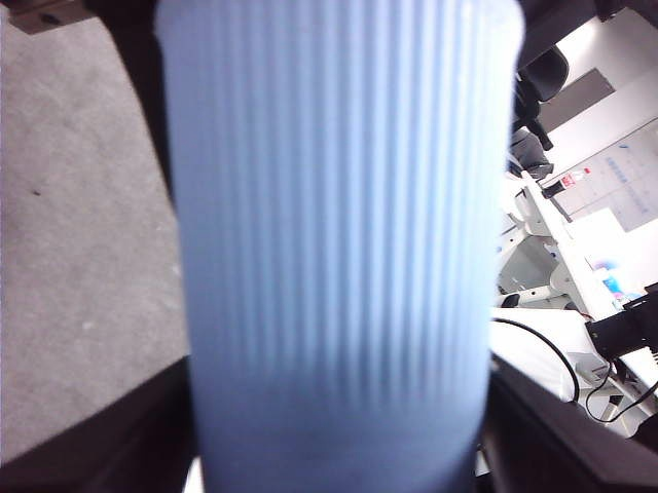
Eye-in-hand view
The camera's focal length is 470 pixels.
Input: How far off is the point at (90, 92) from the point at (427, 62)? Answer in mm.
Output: ~405 millimetres
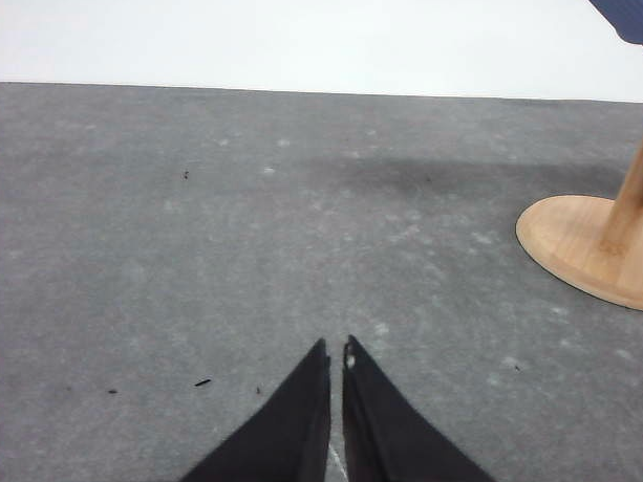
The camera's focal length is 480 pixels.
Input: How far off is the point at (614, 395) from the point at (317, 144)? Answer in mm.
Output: ~381 millimetres
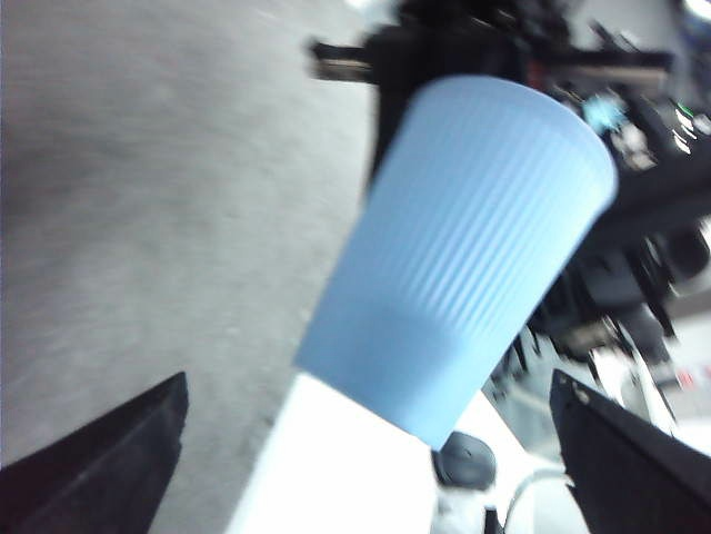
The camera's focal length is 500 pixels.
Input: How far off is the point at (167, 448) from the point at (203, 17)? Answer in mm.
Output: ~461 millimetres
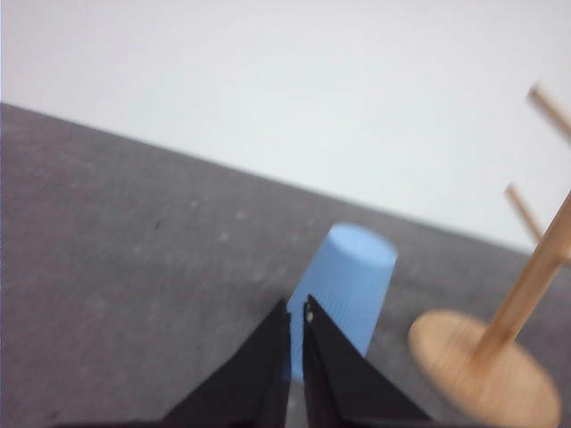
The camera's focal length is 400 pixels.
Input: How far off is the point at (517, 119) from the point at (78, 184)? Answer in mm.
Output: ~729 millimetres
